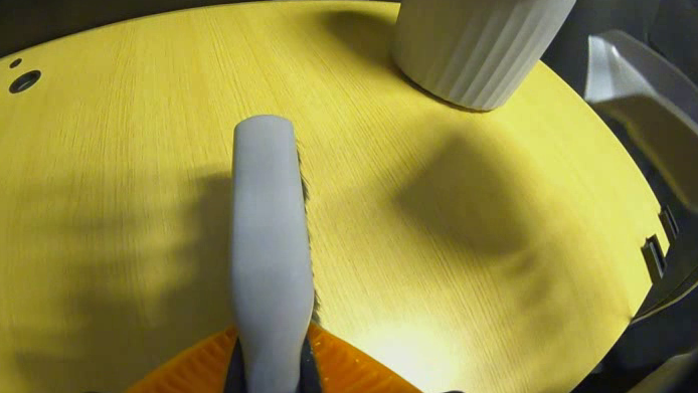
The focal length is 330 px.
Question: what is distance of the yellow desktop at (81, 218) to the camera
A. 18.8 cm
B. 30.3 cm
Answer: A.

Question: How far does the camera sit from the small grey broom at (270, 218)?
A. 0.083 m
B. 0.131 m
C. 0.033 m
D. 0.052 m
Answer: B.

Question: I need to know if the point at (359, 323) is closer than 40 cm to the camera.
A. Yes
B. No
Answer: A.

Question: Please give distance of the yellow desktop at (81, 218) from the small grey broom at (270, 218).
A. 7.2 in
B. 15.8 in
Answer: A.

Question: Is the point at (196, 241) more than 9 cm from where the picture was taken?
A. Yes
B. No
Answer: A.

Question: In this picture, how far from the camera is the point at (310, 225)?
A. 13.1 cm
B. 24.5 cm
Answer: B.

